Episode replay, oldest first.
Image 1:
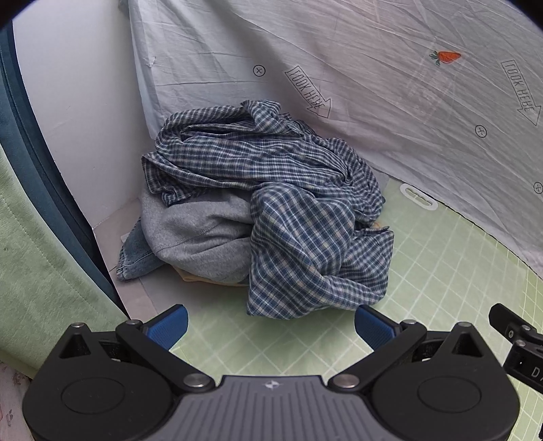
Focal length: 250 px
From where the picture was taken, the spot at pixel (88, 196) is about 408 mm away.
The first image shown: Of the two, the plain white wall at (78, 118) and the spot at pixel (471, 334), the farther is the plain white wall at (78, 118).
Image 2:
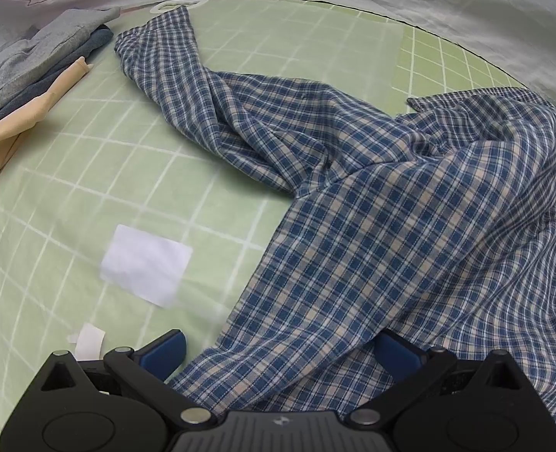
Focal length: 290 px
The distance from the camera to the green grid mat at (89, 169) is 189 mm.
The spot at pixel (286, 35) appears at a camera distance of 255 mm.
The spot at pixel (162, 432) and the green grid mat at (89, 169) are 207 mm apart.
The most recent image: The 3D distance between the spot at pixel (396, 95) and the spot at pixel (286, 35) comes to 131 mm.
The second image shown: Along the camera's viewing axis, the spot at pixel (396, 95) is 218 mm out.
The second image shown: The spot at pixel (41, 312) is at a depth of 144 mm.
